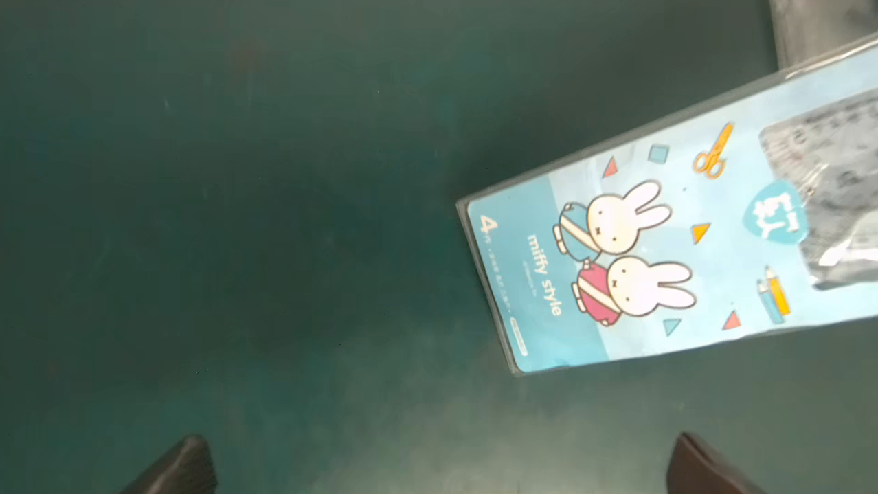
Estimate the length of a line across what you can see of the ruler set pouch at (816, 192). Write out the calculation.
True size ≈ 7.8 cm
Edges: (778, 74), (858, 318)
Apparent size = sqrt((858 - 778)^2 + (318 - 74)^2) = 257 px
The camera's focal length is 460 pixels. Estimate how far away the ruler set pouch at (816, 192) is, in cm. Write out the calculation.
Distance from the camera = focal length * true size / apparent size = 460 * 7.8 / 257 = 14.0 cm
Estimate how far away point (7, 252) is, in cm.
19.5
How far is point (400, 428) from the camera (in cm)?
20.6
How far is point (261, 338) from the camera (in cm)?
20.5
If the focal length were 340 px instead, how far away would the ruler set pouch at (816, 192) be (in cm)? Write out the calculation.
Distance from the camera = focal length * true size / apparent size = 340 * 7.8 / 257 = 10.3 cm
